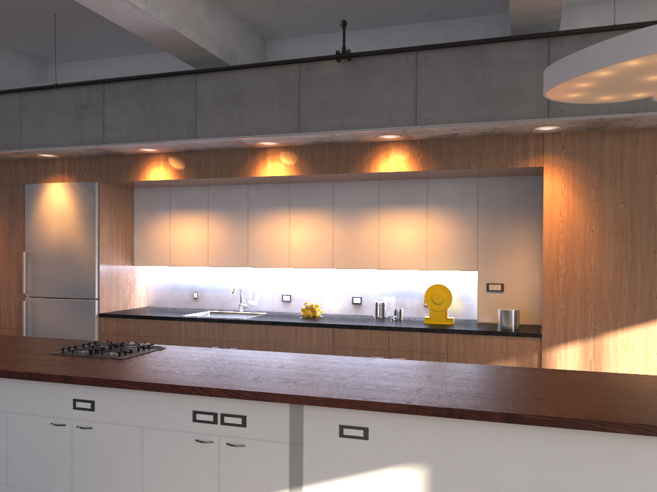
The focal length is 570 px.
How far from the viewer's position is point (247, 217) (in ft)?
20.1

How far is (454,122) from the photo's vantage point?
445 centimetres

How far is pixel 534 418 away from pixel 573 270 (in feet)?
7.66

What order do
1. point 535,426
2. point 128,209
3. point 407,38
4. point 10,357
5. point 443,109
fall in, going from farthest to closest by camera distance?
1. point 128,209
2. point 407,38
3. point 443,109
4. point 10,357
5. point 535,426

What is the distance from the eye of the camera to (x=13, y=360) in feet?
12.7

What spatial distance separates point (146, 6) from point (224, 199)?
7.79ft

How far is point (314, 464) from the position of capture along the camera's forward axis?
122 inches

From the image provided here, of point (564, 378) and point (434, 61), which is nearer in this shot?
point (564, 378)

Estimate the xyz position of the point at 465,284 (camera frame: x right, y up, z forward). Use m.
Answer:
(1.13, -0.26, 5.70)

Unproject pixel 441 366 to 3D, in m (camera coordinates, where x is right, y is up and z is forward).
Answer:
(0.59, -0.71, 3.76)

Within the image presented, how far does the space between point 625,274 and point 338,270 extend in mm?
2793

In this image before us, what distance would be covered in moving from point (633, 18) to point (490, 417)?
413 centimetres

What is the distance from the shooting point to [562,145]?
4.68 metres

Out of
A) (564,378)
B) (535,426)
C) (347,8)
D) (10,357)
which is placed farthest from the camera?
(347,8)

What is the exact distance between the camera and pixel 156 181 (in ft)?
19.4

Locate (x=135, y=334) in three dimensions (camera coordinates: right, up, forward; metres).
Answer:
(-2.26, -0.80, 5.91)

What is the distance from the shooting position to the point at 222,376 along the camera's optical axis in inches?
134

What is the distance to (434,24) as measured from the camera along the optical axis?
5.54 m

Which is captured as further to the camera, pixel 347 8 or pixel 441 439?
pixel 347 8

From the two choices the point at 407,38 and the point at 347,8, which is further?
the point at 407,38

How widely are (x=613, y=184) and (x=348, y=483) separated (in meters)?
3.18

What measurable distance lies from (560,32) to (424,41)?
172cm

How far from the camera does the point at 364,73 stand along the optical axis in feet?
15.3
